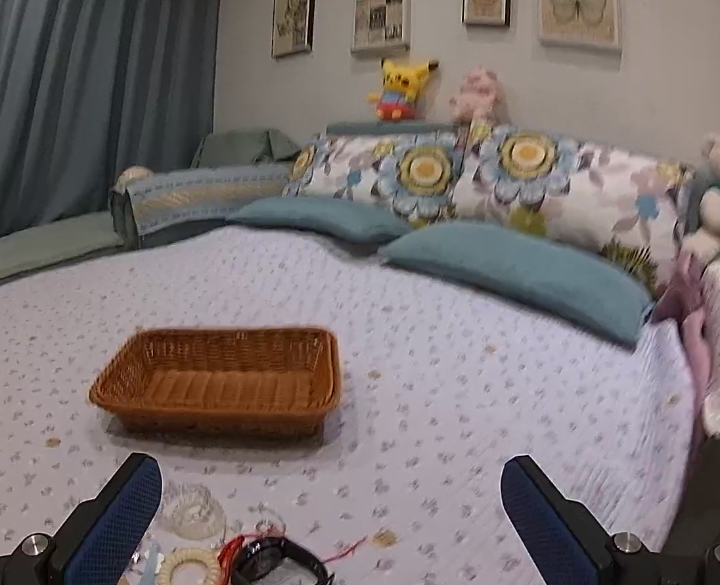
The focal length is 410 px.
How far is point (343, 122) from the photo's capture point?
1625 millimetres

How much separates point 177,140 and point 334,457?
2548 millimetres

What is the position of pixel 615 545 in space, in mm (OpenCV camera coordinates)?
(57, 52, 61)

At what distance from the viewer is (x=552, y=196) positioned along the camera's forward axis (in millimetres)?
915

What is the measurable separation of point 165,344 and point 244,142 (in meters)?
1.81

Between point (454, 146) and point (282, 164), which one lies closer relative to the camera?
point (454, 146)

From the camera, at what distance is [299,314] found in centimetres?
75.7

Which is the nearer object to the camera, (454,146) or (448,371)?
(448,371)

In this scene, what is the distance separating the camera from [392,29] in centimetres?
142.7

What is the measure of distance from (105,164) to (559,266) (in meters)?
2.44

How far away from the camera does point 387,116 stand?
1456mm

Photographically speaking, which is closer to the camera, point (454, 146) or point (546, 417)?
point (546, 417)

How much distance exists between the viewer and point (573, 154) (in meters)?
0.92

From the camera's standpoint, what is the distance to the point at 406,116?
1443mm

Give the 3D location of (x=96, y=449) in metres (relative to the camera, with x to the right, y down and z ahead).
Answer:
(-0.294, 0.168, 0.355)

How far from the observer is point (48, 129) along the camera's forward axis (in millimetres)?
1683

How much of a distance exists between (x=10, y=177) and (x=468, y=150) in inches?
90.23
